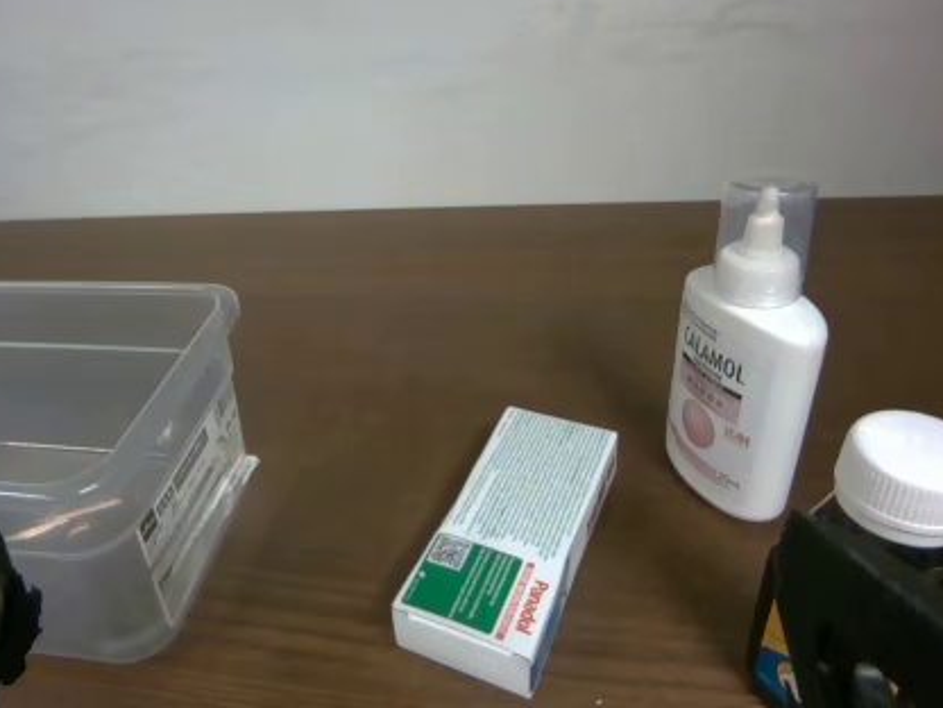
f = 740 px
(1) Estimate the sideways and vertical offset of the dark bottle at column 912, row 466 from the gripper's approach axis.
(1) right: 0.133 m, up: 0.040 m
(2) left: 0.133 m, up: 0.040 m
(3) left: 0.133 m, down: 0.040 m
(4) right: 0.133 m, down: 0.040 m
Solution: 4
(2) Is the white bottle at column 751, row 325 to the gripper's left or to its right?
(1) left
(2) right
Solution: 2
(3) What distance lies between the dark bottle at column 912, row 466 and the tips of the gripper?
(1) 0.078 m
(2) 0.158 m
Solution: 2
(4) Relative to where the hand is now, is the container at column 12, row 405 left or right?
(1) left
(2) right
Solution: 1
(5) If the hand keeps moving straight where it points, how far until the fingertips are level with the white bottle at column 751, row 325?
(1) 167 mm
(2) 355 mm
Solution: 1
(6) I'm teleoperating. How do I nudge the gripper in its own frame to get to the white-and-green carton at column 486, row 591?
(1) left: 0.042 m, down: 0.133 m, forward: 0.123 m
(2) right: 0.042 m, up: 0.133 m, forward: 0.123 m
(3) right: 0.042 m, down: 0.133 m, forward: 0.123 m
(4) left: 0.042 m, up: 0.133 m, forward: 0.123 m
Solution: 3
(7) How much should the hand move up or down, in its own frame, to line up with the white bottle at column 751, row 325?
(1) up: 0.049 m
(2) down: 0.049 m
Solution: 2
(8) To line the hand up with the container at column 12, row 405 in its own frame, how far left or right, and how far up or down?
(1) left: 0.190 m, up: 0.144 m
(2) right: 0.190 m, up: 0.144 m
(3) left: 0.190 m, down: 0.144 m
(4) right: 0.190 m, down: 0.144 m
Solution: 3
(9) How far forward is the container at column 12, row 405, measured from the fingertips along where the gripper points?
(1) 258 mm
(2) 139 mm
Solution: 1
